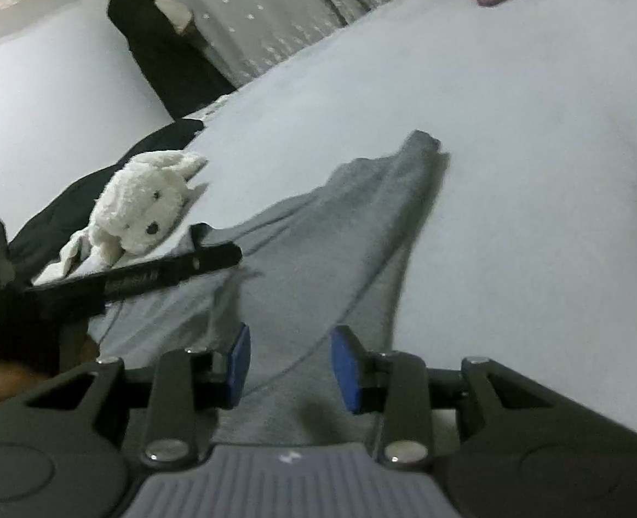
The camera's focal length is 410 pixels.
**I'm trying to figure out how much farther back the point at (x=339, y=72) is than the point at (x=496, y=411). Any idea? Reply in plain English.**
The depth gap between the point at (x=496, y=411) and the farther point at (x=339, y=72) is 22.5 inches.

**How far into the scene is the point at (x=503, y=45), counting from the camera? Reply in plain English.**
The point at (x=503, y=45) is at a depth of 13.2 inches.

**The point at (x=148, y=84) or the point at (x=393, y=491): which one is farther away from the camera? Reply in plain English.**
Between the point at (x=148, y=84) and the point at (x=393, y=491), the object deeper in the scene is the point at (x=148, y=84).

**Estimate depth: the point at (x=172, y=193). Reply in plain English.**
The point at (x=172, y=193) sits 21.8 inches from the camera.

**How far back from the lens is the point at (x=70, y=489)? Reply in plain English.**
The z-distance from the camera to the point at (x=70, y=489) is 1.7 inches.

